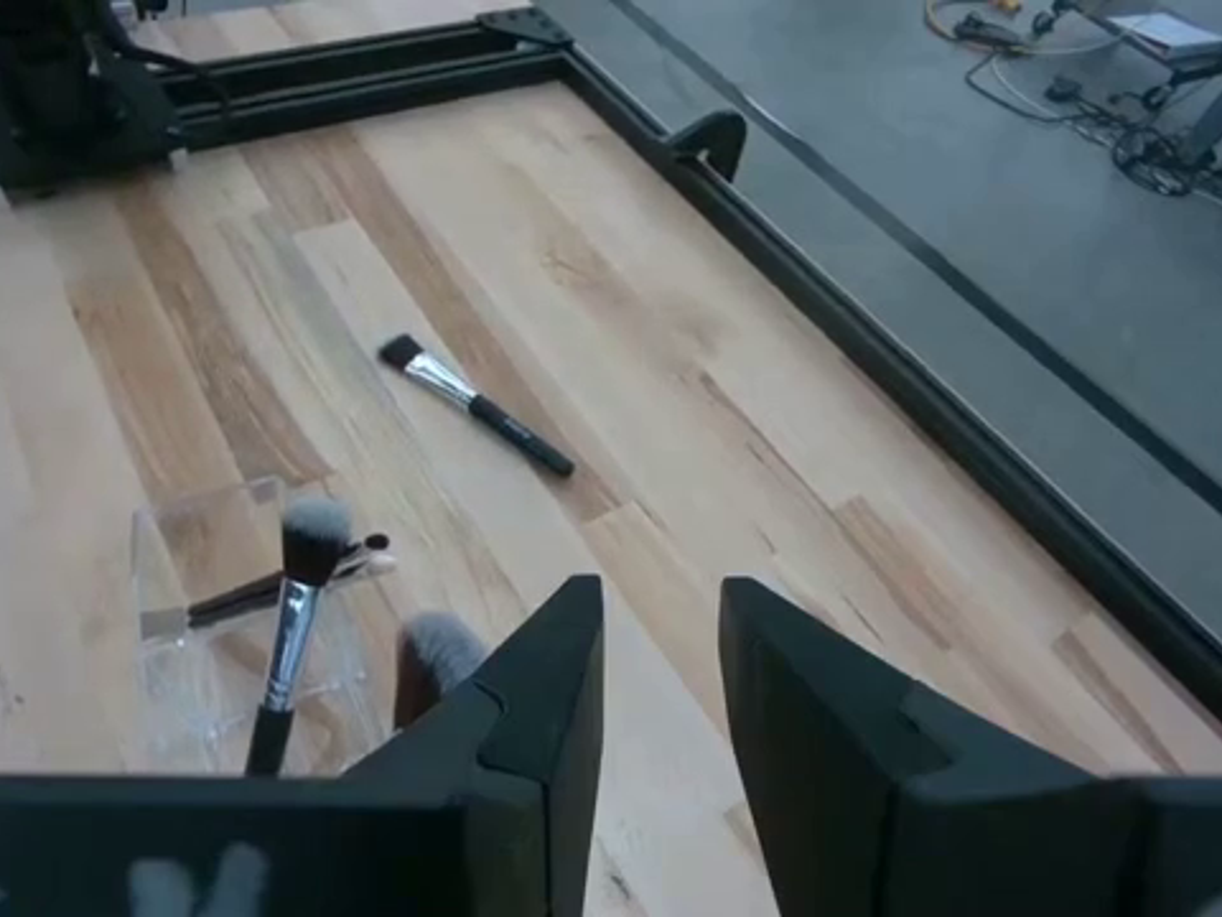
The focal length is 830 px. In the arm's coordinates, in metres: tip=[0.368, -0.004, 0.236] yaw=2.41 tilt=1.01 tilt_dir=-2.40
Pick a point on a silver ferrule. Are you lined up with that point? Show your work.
Silver ferrule: pixel (301, 597)
Where the gripper would land if lowered straight down: (507, 909)
Offset right in the picture: about -0.077 m
Offset up in the picture: about 0.071 m
Picture right, in the arm's axes = (cos(yaw), sin(yaw)) = (cos(2.41), sin(2.41)) = (-0.744, 0.668)
Picture up, in the arm's axes = (-sin(yaw), cos(yaw)) = (-0.668, -0.744)
Move = offset right * picture right + offset up * picture up = -0.077 * (-0.744, 0.668) + 0.071 * (-0.668, -0.744) = (0.010, -0.104) m
New position = tip + move = (0.368, -0.004) + (0.010, -0.104) = (0.378, -0.108) m
Distance to move = sqrt(0.010^2 + (-0.104)^2) = 0.104 m
Lined up (within 0.02 m)? 0.104 >= 0.02, so no
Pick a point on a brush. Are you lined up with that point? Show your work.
Brush: pixel (403, 352)
Where the gripper would land if lowered straight down: (507, 909)
Offset right in the picture: about -0.073 m
Offset up in the picture: about 0.270 m
Picture right, in the arm's axes = (cos(yaw), sin(yaw)) = (cos(2.41), sin(2.41)) = (-0.744, 0.668)
Picture up, in the arm's axes = (-sin(yaw), cos(yaw)) = (-0.668, -0.744)
Move = offset right * picture right + offset up * picture up = -0.073 * (-0.744, 0.668) + 0.270 * (-0.668, -0.744) = (-0.126, -0.250) m
New position = tip + move = (0.368, -0.004) + (-0.126, -0.250) = (0.242, -0.254) m
Distance to move = sqrt((-0.126)^2 + (-0.250)^2) = 0.280 m
Lined up (within 0.02 m)? 0.280 >= 0.02, so no
